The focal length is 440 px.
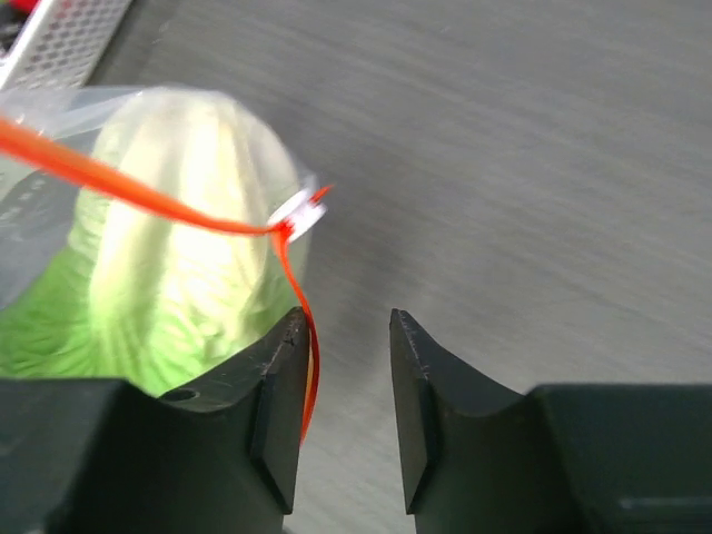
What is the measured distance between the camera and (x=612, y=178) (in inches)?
13.37

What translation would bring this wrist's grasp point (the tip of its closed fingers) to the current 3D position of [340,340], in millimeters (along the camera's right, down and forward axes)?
(-11, 44, 212)

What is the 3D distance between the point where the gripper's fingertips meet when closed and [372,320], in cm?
21.1

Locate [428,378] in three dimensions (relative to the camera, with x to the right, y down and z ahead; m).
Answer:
(0.014, 0.022, 0.084)

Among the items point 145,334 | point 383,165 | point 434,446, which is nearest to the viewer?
point 434,446

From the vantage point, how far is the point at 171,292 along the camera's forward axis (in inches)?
6.87

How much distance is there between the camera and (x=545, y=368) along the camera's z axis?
0.327 metres

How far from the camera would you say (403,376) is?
4.15 inches

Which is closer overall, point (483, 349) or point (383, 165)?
point (483, 349)

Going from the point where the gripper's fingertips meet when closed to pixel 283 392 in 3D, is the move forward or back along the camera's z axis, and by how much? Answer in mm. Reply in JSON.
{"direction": "back", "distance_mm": 57}

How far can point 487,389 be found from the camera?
0.261 feet

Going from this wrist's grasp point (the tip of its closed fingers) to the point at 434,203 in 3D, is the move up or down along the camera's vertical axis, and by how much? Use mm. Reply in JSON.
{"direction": "up", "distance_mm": 71}

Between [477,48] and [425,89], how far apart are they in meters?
0.058

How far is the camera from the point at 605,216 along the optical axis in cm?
33.6

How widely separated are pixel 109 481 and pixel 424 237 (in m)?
0.337

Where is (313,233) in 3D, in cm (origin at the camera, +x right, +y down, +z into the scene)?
(-3.9, -2.9, 38.1)

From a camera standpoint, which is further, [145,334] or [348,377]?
[348,377]

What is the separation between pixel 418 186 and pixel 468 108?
80 millimetres

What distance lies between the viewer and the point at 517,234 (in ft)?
1.139

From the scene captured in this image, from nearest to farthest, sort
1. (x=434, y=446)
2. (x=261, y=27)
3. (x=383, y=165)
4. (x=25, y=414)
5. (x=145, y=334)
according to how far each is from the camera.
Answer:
(x=25, y=414) < (x=434, y=446) < (x=145, y=334) < (x=383, y=165) < (x=261, y=27)

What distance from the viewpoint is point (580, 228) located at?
1.110 ft

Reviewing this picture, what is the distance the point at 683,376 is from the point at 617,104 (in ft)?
0.705

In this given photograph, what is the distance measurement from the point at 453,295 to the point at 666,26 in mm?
279

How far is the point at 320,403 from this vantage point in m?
0.356

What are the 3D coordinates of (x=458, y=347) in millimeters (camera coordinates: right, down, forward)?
(79, 64, 342)

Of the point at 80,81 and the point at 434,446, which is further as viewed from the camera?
the point at 80,81

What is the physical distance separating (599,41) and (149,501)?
441 millimetres
